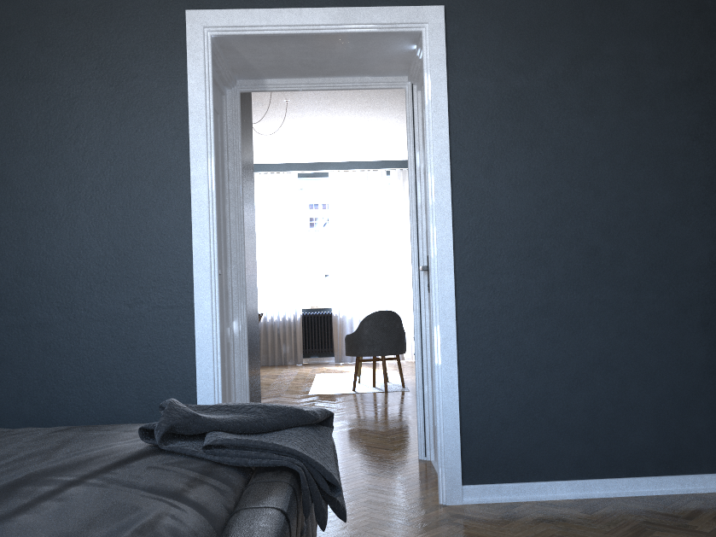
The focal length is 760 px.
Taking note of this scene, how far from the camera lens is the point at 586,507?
3266 mm

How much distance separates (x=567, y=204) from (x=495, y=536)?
152 cm

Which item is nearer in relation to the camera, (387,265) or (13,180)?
(13,180)

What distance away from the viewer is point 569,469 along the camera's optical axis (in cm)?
344

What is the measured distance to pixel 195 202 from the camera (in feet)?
11.2

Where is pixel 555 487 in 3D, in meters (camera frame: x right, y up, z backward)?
(0.90, -1.00, -3.42)

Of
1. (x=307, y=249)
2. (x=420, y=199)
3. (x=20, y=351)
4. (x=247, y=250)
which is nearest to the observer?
(x=20, y=351)

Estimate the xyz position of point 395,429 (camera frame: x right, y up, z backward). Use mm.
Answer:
(267, -1145, -5352)

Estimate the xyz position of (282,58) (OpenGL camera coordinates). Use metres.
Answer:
(-0.40, 1.11, -4.03)

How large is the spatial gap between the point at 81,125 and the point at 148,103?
1.02 feet

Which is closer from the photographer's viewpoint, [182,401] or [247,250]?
[182,401]

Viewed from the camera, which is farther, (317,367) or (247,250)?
(317,367)

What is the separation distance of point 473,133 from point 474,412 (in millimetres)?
1283

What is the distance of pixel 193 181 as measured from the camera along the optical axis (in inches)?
135

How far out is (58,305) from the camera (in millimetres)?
3430

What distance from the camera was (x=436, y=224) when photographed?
3441 mm

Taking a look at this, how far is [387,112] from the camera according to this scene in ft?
27.8

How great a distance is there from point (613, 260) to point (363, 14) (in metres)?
1.61

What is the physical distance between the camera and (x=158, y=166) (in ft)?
11.3

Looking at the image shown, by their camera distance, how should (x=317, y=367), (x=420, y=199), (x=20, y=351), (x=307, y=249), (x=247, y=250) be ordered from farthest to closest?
(x=307, y=249) > (x=317, y=367) > (x=247, y=250) > (x=420, y=199) > (x=20, y=351)

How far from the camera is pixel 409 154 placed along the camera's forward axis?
14.5 feet

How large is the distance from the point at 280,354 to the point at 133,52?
774 centimetres

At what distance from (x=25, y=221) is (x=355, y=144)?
710 centimetres
